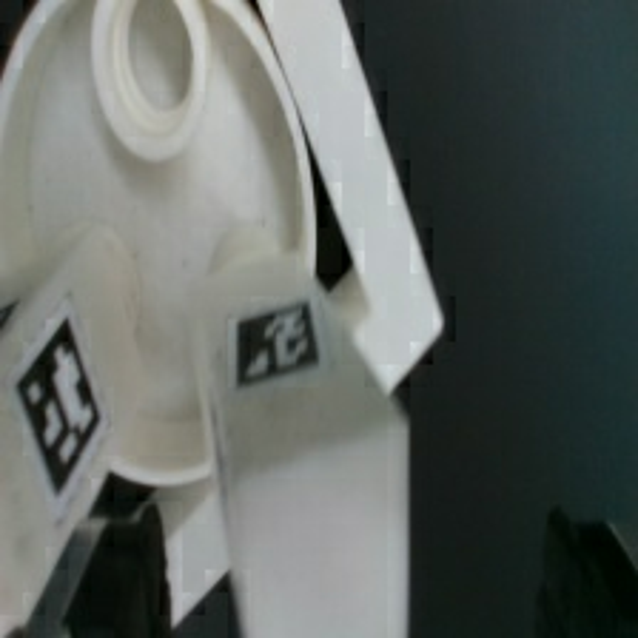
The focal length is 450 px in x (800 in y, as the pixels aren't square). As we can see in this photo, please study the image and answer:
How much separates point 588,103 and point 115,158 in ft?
0.60

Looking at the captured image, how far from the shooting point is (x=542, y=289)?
198 millimetres

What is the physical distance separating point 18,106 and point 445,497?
192mm

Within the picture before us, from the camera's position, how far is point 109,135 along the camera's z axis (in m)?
0.16

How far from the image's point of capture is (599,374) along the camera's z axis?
0.695 ft

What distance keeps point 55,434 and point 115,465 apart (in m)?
0.04

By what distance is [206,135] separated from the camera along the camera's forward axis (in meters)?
0.16

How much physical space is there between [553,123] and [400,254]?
79 mm

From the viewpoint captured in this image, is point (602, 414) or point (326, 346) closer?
point (326, 346)

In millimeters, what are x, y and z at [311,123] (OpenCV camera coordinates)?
(-4, -34, 141)

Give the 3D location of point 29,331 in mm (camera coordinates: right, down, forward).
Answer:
(-74, 3, 114)

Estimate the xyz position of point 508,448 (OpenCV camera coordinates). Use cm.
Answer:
(8.8, 3.6, 21.5)

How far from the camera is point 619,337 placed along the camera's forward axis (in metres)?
0.21

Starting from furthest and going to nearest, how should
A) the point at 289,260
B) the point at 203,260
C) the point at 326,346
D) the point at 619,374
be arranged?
the point at 619,374 → the point at 203,260 → the point at 289,260 → the point at 326,346

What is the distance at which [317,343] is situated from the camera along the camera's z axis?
0.365ft

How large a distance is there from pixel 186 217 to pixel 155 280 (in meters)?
0.02

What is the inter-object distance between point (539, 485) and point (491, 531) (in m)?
0.03

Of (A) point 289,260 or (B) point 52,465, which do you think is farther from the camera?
(A) point 289,260

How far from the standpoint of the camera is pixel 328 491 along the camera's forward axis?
0.295ft

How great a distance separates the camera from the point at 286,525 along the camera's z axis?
90 mm

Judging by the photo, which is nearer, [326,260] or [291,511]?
[291,511]

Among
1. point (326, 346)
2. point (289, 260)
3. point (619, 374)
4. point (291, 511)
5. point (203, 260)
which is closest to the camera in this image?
point (291, 511)

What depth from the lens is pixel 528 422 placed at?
0.21 m
